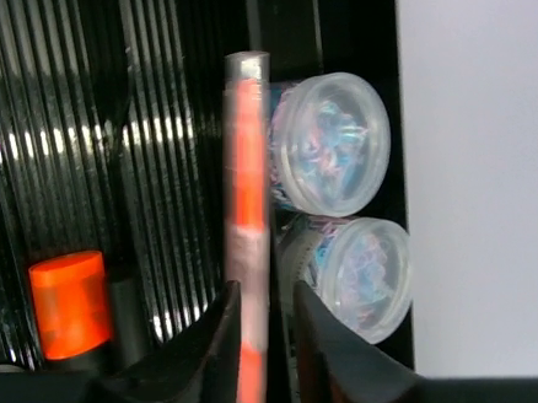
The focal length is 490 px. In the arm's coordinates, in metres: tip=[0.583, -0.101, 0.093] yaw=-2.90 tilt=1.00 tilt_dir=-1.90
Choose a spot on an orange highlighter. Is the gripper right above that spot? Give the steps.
Orange highlighter: at (246, 66)
Where the gripper would land: (158, 252)
Error right in the picture ≈ 0.020 m
Error up in the picture ≈ 0.073 m
Picture right, in the arm's axes = (cos(yaw), sin(yaw)) = (cos(-2.90), sin(-2.90)) = (-0.971, -0.239)
Picture up, in the arm's axes = (-sin(yaw), cos(yaw)) = (0.239, -0.971)
Move = error right × picture right + error up × picture up = 0.020 × (-0.971, -0.239) + 0.073 × (0.239, -0.971) = (-0.002, -0.076) m
Goal = tip + move = (0.583, -0.101) + (-0.002, -0.076) = (0.581, -0.177) m
Length of the move = √((-0.002)² + (-0.076)²) = 0.076 m
Lined up (within 0.02 m)? 0.076 ≥ 0.02, so no
